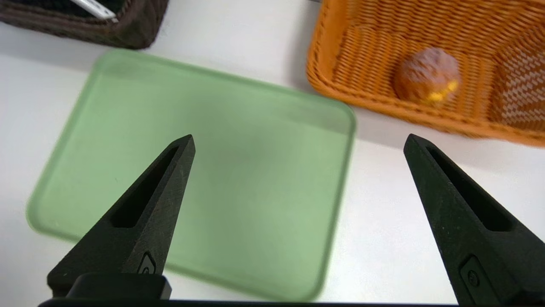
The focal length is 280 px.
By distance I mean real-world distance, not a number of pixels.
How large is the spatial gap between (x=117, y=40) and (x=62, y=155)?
0.17 metres

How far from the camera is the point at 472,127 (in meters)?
0.29

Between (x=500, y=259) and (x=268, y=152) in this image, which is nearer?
(x=500, y=259)

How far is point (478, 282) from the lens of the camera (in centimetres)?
7.1

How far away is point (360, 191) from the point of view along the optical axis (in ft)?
1.19

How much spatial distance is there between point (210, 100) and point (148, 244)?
34.0cm

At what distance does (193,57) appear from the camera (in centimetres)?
41.4

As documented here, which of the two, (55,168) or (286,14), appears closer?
(55,168)

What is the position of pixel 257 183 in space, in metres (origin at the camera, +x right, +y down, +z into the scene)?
(-0.023, 0.037, 0.363)

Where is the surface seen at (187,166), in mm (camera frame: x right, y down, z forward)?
(-36, 5, 113)

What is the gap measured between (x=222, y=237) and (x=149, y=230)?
0.28 m

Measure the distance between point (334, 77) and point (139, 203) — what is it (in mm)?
357

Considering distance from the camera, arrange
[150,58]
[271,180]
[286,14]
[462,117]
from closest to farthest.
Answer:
1. [462,117]
2. [271,180]
3. [150,58]
4. [286,14]

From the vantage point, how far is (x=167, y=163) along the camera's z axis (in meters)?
0.10

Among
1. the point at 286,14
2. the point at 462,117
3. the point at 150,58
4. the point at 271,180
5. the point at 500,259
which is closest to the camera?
the point at 500,259

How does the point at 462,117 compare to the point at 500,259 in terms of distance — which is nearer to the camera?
the point at 500,259

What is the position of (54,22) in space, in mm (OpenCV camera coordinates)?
(-252, -152, 313)

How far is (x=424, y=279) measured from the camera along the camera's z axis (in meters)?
0.33

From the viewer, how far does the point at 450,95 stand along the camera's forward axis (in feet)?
1.13

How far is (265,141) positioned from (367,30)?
23.0 cm

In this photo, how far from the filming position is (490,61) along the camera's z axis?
0.40 meters

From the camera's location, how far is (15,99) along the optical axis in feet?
1.31

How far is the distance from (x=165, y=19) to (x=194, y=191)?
0.913ft
